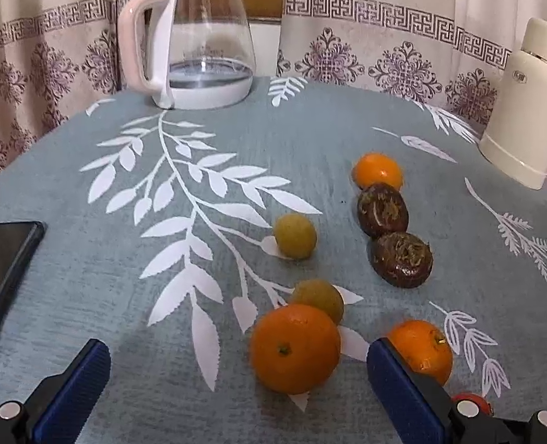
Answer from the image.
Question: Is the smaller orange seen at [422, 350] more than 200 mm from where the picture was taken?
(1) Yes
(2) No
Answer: 2

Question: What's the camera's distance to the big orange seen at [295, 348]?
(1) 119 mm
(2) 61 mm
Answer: 1

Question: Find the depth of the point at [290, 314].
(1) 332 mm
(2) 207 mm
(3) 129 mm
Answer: 3

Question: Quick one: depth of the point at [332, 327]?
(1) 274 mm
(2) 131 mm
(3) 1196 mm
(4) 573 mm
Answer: 2

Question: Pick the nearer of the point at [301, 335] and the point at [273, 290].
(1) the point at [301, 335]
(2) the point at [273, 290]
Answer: 1

